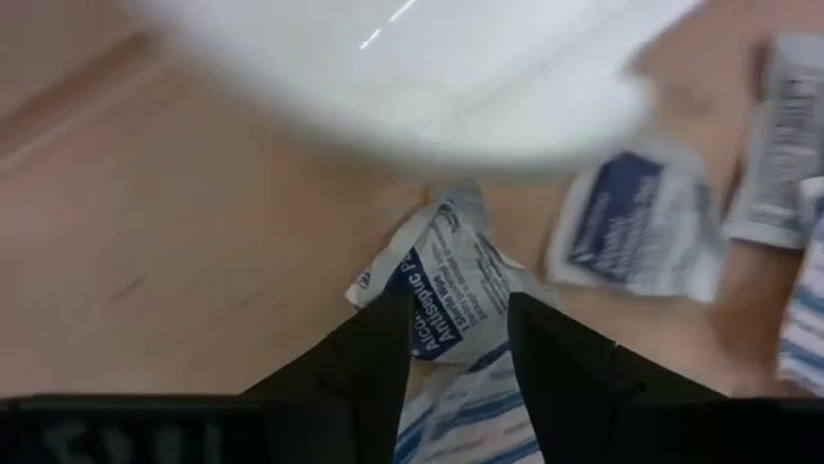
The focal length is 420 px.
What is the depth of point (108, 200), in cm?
9.2
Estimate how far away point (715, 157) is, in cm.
12.3
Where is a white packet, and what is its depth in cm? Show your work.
Pixel: (639, 244)
Endpoints: (631, 292), (656, 135)
Apparent span = √((656 - 631)² + (292 - 135)²) = 159 px
Actual span ≈ 4.5 cm
Distance from the camera = focal length × actual span / apparent span = 420 × 4.5 / 159 = 11.9 cm
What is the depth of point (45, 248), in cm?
9.0
